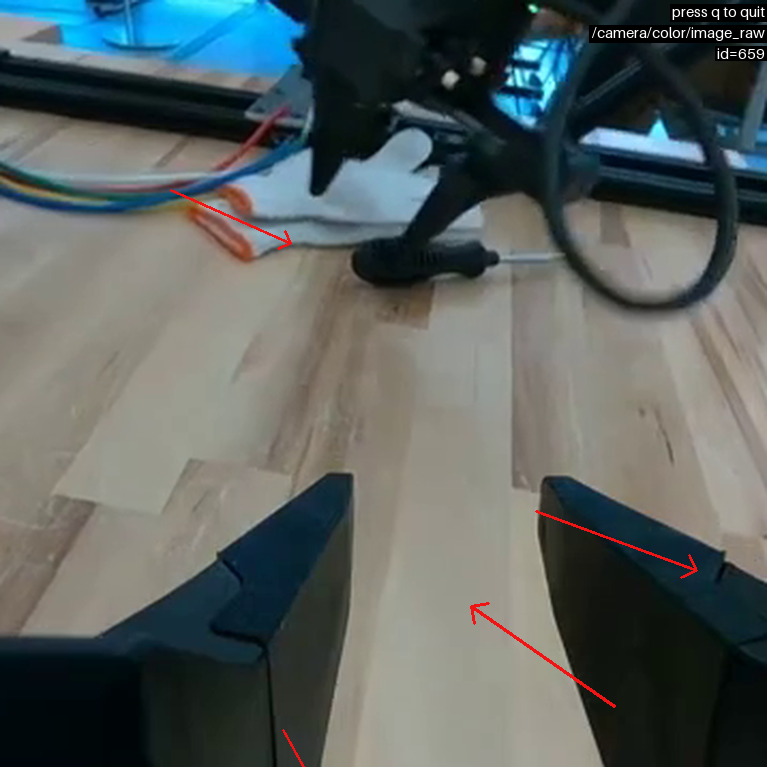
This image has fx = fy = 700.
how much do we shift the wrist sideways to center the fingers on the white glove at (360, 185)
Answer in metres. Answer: left by 0.028
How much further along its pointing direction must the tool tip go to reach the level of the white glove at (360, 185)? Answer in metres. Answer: 0.403
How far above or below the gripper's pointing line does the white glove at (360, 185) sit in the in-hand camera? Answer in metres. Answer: up by 0.023
